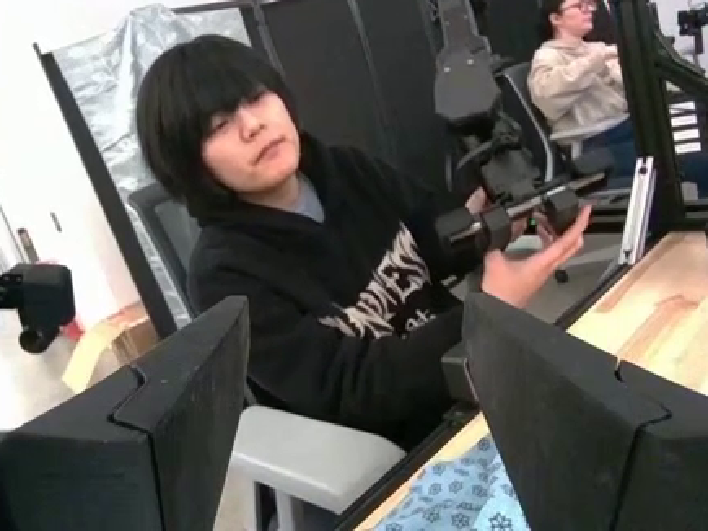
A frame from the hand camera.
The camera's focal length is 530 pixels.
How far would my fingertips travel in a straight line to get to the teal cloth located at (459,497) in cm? 31.1 cm
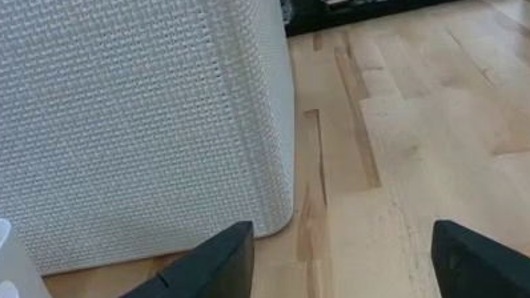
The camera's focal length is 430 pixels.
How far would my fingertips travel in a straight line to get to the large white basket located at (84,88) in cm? 20.9 cm
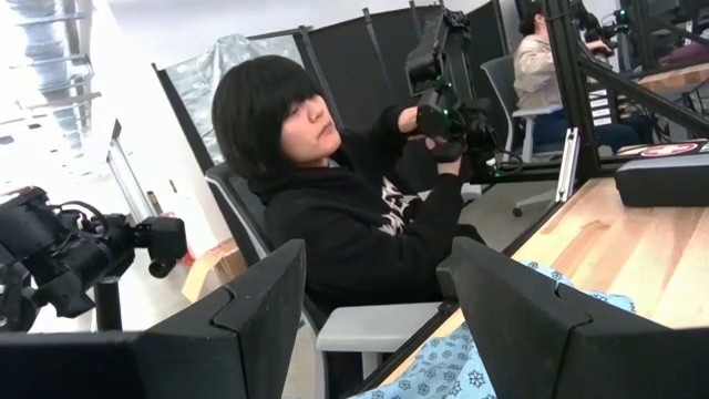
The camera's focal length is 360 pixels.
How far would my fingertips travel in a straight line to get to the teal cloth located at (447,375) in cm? 29.5 cm
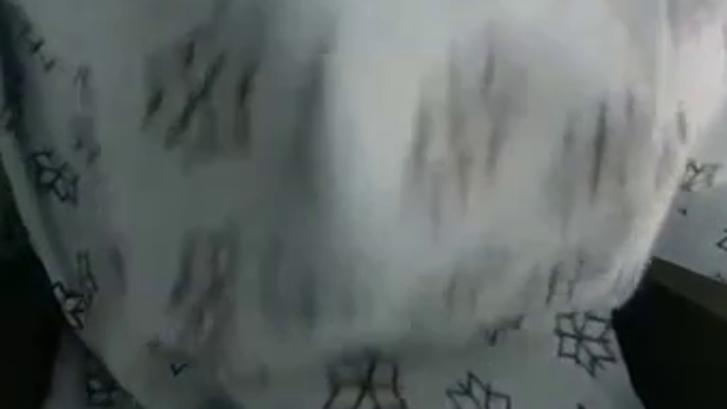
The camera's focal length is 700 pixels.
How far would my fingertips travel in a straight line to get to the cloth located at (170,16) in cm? 5.6 cm
